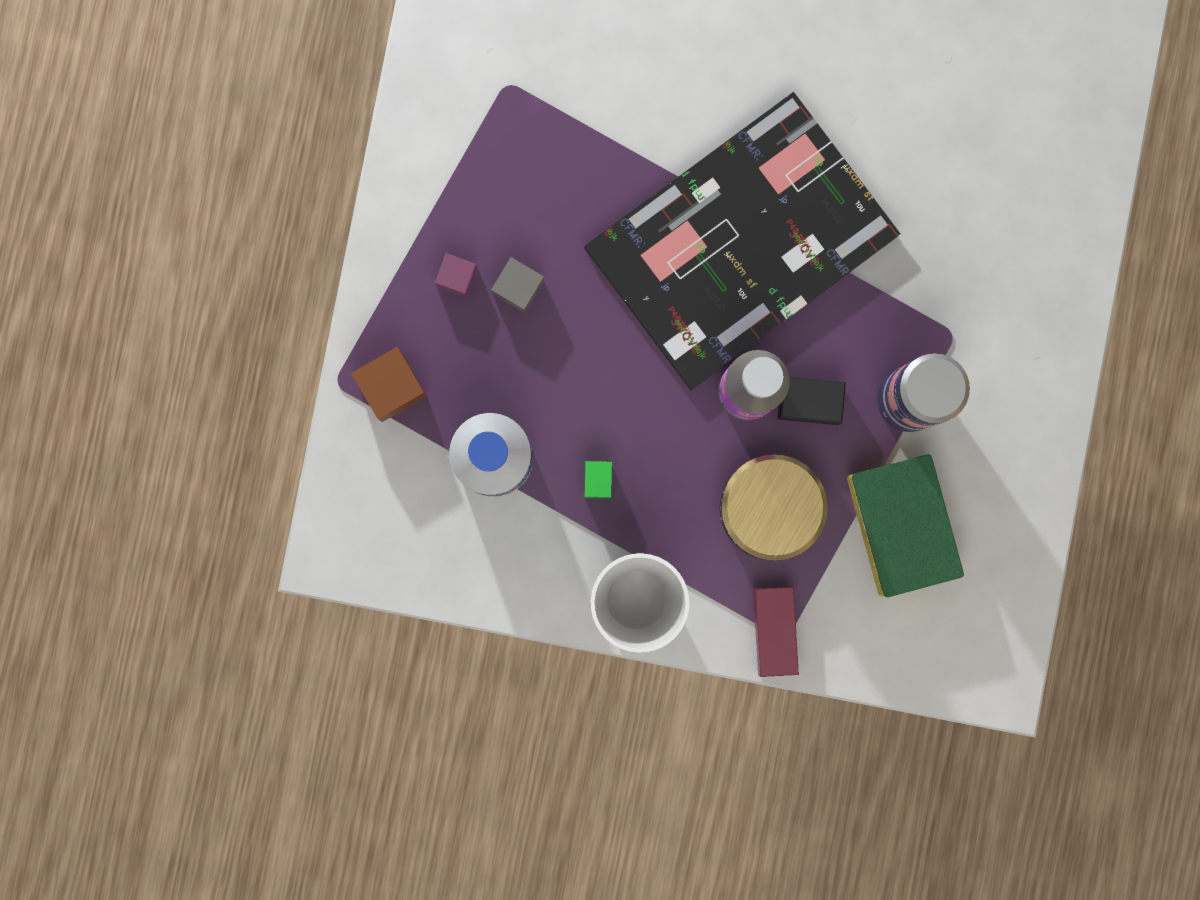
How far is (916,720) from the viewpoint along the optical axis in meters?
2.417

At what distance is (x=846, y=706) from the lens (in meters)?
2.417

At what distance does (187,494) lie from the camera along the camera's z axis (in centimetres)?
241.8

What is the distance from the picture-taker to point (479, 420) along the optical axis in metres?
1.663

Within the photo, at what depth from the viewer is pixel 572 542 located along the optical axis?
1.762 meters

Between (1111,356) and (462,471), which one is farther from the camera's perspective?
(1111,356)

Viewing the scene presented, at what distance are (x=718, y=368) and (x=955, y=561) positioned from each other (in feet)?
0.806

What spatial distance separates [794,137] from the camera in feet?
5.784

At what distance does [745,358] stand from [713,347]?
0.102 m

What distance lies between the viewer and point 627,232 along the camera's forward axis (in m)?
1.758

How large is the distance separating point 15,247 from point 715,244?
101.0 centimetres

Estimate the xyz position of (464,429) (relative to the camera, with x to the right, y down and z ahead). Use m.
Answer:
(-0.105, -0.016, 1.663)

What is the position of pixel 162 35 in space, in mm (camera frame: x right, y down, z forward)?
(-495, -469, 2442)

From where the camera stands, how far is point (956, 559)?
1728mm

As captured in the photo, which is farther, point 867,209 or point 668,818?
point 668,818

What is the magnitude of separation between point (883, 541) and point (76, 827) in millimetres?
1108
